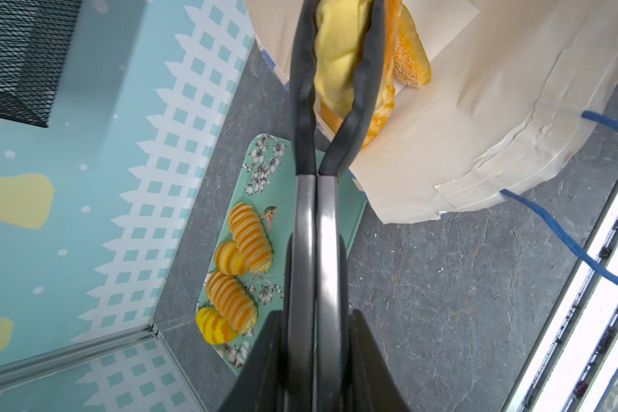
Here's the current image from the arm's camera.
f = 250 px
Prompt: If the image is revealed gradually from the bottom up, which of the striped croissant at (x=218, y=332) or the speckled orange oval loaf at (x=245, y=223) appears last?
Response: the speckled orange oval loaf

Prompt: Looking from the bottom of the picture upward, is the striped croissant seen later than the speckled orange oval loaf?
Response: no

